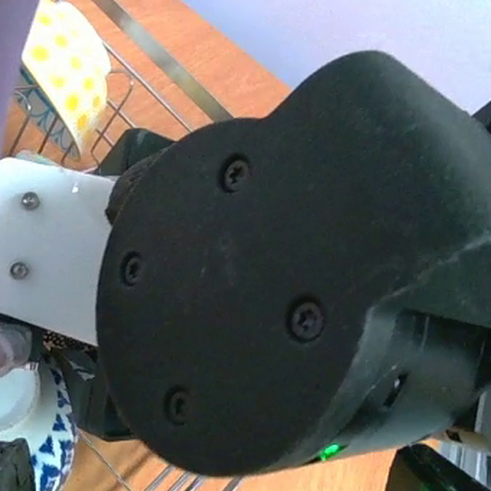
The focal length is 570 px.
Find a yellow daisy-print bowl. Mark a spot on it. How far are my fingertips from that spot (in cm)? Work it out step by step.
Where the fingertips would meet: at (209, 474), depth ≈ 9.5 cm
Yellow daisy-print bowl: at (64, 56), depth ≈ 32.7 cm
Forward = object depth - fingertip depth = 32.7 - 9.5 = 23.2 cm
Right of the fingertips ≈ -8.3 cm
Down from the fingertips ≈ -16.1 cm
Straight-line distance = √(forward² + right² + down²) = √(23.2² + (-8.3)² + (-16.1)²) = 29.4 cm
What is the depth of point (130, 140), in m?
0.210
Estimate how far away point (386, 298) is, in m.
0.067
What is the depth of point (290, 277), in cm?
7.6
